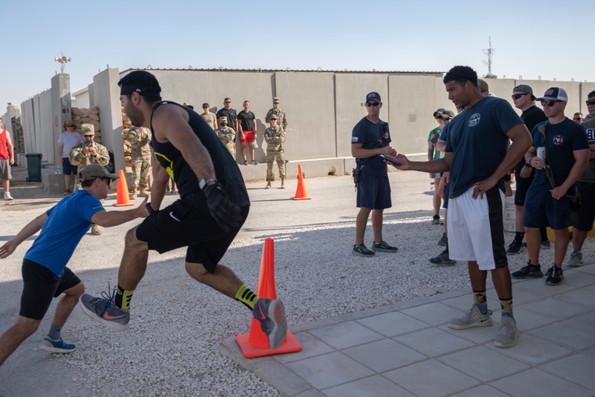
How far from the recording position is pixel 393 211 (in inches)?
425

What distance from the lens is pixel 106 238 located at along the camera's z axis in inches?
345

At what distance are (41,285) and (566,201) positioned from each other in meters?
4.77

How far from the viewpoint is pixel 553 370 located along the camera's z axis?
3690 millimetres

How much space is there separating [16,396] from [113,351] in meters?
0.81

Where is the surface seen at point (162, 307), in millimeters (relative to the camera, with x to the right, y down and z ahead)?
(-1293, 1048, 5293)

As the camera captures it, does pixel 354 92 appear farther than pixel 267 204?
Yes

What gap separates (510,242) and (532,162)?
2.45 metres

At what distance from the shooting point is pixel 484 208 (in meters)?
4.13

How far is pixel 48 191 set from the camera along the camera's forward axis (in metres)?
14.7

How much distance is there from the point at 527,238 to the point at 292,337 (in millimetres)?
3011

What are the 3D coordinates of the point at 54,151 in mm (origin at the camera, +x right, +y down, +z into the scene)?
(-8055, -1547, 18177)

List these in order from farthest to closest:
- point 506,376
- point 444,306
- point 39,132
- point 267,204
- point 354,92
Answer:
point 39,132, point 354,92, point 267,204, point 444,306, point 506,376

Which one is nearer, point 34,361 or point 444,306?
point 34,361

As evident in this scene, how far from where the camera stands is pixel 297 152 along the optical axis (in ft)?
57.7

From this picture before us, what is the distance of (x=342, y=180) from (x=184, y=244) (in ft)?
42.6

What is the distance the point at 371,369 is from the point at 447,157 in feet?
6.31

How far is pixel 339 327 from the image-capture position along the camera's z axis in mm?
4550

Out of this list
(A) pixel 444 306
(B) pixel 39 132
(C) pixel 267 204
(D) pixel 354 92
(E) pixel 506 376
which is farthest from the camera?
(B) pixel 39 132

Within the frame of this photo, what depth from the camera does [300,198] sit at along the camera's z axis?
12650 millimetres

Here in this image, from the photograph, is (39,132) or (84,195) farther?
(39,132)

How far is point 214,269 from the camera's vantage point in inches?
156

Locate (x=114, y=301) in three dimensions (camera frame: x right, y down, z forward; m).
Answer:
(-1.33, 0.74, 3.98)
